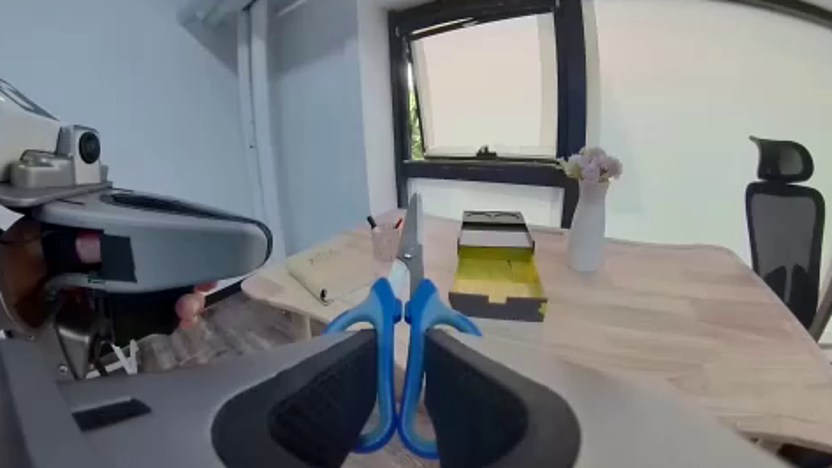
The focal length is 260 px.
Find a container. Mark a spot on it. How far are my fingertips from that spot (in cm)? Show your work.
Where the fingertips would meet: at (385, 324), depth ~ 10.7 cm
Container: at (496, 264), depth ~ 68.5 cm
Forward = object depth - fingertip depth = 68.5 - 10.7 = 57.8 cm
Right of the fingertips ~ 26.5 cm
Down from the fingertips ~ 12.3 cm
Distance = sqrt(forward**2 + right**2 + down**2) = sqrt(57.8**2 + 26.5**2 + 12.3**2) = 64.8 cm
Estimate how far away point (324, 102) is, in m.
1.410
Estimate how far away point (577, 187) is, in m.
1.043
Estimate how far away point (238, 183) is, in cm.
170.5
